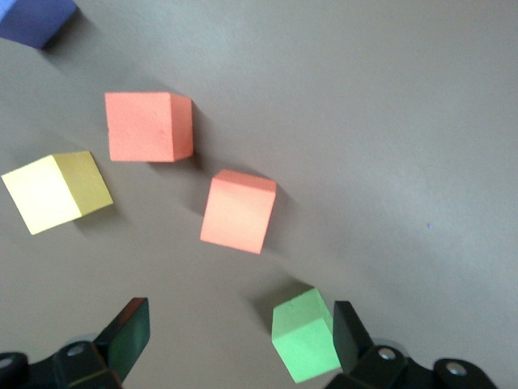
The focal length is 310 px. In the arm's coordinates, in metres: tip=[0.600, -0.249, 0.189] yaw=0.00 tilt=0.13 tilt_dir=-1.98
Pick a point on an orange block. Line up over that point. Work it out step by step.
Orange block: pixel (239, 203)
Where the gripper would land: (257, 234)
Error right in the picture: about -0.016 m
Error up in the picture: about 0.031 m
Picture right, in the arm's axes = (cos(yaw), sin(yaw)) = (cos(0.00), sin(0.00)) = (1.000, 0.000)
Picture up, in the arm's axes = (-sin(yaw), cos(yaw)) = (0.000, 1.000)
Move = error right * picture right + error up * picture up = -0.016 * (1.000, 0.000) + 0.031 * (0.000, 1.000) = (-0.016, 0.031) m
Goal = tip + move = (0.600, -0.249) + (-0.016, 0.031) = (0.584, -0.218) m
Distance to move = sqrt((-0.016)^2 + 0.031^2) = 0.035 m
Lined up already (within 0.02 m)? 0.035 >= 0.02, so no
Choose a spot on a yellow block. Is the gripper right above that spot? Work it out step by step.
Yellow block: pixel (57, 190)
Where the gripper would land: (257, 234)
Error right in the picture: about -0.193 m
Error up in the picture: about 0.045 m
Picture right, in the arm's axes = (cos(yaw), sin(yaw)) = (cos(0.00), sin(0.00)) = (1.000, 0.000)
Picture up, in the arm's axes = (-sin(yaw), cos(yaw)) = (0.000, 1.000)
Move = error right * picture right + error up * picture up = -0.193 * (1.000, 0.000) + 0.045 * (0.000, 1.000) = (-0.193, 0.045) m
Goal = tip + move = (0.600, -0.249) + (-0.193, 0.045) = (0.407, -0.204) m
Distance to move = sqrt((-0.193)^2 + 0.045^2) = 0.198 m
Lined up (within 0.02 m)? 0.198 >= 0.02, so no
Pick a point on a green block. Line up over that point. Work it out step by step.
Green block: pixel (303, 319)
Where the gripper would land: (257, 234)
Error right in the picture: about 0.044 m
Error up in the picture: about -0.096 m
Picture right, in the arm's axes = (cos(yaw), sin(yaw)) = (cos(0.00), sin(0.00)) = (1.000, 0.000)
Picture up, in the arm's axes = (-sin(yaw), cos(yaw)) = (0.000, 1.000)
Move = error right * picture right + error up * picture up = 0.044 * (1.000, 0.000) + (-0.096) * (0.000, 1.000) = (0.044, -0.096) m
Goal = tip + move = (0.600, -0.249) + (0.044, -0.096) = (0.644, -0.345) m
Distance to move = sqrt(0.044^2 + (-0.096)^2) = 0.106 m
Lined up already (within 0.02 m)? 0.106 >= 0.02, so no
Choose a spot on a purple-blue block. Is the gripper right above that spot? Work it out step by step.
Purple-blue block: pixel (29, 22)
Where the gripper would land: (257, 234)
Error right in the picture: about -0.211 m
Error up in the picture: about 0.201 m
Picture right, in the arm's axes = (cos(yaw), sin(yaw)) = (cos(0.00), sin(0.00)) = (1.000, 0.000)
Picture up, in the arm's axes = (-sin(yaw), cos(yaw)) = (0.000, 1.000)
Move = error right * picture right + error up * picture up = -0.211 * (1.000, 0.000) + 0.201 * (0.000, 1.000) = (-0.211, 0.201) m
Goal = tip + move = (0.600, -0.249) + (-0.211, 0.201) = (0.389, -0.048) m
Distance to move = sqrt((-0.211)^2 + 0.201^2) = 0.291 m
Lined up (within 0.02 m)? 0.291 >= 0.02, so no
